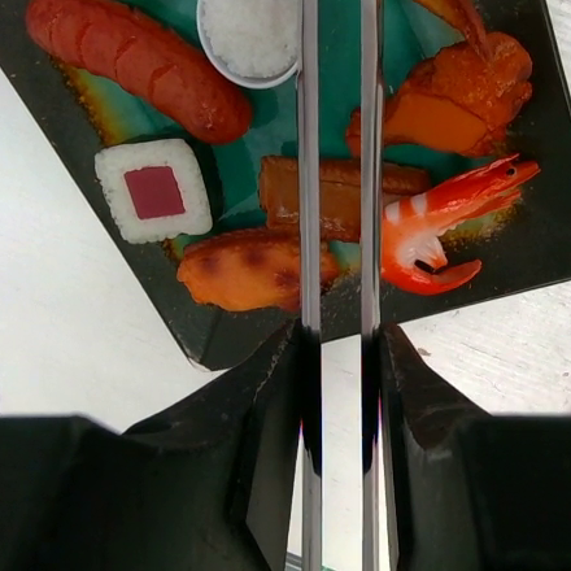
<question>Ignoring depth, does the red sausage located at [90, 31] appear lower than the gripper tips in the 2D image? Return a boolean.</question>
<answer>False.</answer>
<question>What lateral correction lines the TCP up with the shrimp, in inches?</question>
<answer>Right by 1.0 in.</answer>
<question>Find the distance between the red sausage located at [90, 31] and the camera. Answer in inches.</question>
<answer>7.2 in.</answer>
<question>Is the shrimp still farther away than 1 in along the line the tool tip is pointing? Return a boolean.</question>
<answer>True</answer>
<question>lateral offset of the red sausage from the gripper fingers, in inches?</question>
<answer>Left by 3.7 in.</answer>
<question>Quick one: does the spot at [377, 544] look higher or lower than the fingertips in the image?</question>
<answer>Lower.</answer>
